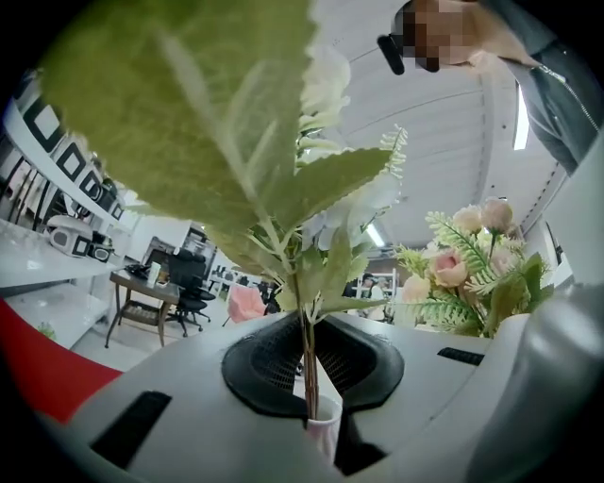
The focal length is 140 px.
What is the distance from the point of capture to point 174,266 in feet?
5.275

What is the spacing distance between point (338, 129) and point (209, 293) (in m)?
3.140

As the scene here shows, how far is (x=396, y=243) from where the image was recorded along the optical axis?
3871 mm

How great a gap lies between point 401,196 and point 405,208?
0.379m

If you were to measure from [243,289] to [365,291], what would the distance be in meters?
3.223

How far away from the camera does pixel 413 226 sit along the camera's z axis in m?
2.993

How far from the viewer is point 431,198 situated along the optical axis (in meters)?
2.089

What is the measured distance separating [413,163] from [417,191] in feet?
2.142

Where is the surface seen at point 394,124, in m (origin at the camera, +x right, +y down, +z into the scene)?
(1.070, -1.403, 1.260)

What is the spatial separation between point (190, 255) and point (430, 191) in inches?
167.68

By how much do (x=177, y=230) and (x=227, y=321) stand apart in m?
3.825

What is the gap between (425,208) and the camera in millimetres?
2355

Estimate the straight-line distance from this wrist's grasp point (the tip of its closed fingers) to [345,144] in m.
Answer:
2.118

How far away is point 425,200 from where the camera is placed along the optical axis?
2.191 m

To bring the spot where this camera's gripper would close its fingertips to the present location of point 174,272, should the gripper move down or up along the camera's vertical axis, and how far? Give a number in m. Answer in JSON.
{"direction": "down", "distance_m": 0.388}

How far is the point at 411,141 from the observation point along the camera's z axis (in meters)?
1.365

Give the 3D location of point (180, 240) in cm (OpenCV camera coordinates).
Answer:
(-429.1, -3.7, 400.3)

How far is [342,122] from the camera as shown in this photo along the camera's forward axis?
140.9cm

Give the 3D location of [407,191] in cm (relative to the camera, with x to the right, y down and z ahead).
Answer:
(182.5, -88.2, 215.3)

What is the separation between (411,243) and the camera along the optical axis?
373.2 centimetres
